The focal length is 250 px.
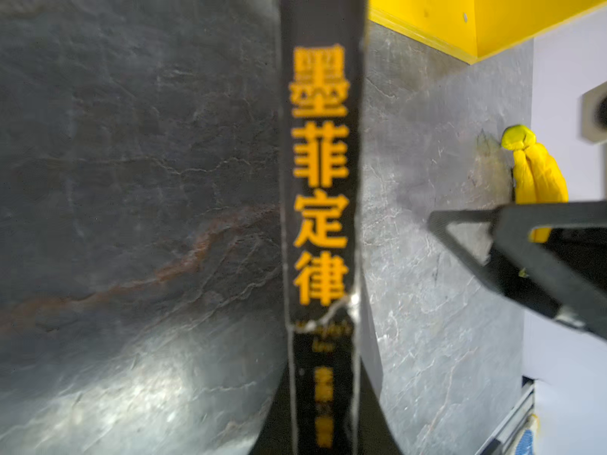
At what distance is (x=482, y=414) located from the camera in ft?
1.176

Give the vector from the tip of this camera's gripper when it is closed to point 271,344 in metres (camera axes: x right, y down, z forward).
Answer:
(-0.024, 0.019, 0.068)

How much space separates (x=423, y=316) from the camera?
0.854 ft

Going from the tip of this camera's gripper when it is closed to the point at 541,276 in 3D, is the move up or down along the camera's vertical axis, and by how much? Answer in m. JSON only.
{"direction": "up", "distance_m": 0.031}

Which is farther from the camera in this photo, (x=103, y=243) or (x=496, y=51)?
(x=496, y=51)

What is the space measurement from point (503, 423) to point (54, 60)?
65.0cm

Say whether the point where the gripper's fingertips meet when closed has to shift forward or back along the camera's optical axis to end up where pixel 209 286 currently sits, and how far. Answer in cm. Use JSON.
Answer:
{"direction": "forward", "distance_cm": 4.6}

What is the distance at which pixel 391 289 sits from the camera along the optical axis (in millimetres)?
229

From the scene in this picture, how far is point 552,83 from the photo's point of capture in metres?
0.492

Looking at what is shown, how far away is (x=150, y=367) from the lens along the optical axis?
12.6cm

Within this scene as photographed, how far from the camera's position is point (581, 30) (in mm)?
464

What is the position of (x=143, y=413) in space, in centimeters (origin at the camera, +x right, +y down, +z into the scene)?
(-7.4, 8.1, 12.5)

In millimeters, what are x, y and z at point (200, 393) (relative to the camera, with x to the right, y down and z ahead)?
(-54, 82, 139)

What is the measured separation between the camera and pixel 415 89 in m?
0.244

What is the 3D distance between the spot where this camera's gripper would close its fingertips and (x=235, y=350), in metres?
0.072

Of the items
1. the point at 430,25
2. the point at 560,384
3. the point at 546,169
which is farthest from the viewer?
the point at 560,384

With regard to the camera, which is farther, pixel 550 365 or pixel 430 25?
pixel 550 365

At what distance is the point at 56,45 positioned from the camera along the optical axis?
0.106 meters

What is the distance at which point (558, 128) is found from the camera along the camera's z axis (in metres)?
0.489

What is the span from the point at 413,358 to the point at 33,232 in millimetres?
287

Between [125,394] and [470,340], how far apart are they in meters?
0.376

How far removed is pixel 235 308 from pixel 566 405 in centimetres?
71.8

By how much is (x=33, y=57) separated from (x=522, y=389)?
768 mm

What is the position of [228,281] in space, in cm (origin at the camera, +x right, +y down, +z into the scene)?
(-4.2, 2.8, 14.6)

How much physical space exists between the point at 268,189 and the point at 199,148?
0.043 metres

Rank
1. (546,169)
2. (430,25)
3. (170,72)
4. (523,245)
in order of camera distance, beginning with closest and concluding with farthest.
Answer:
(523,245) → (170,72) → (430,25) → (546,169)

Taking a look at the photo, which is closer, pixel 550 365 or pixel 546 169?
pixel 546 169
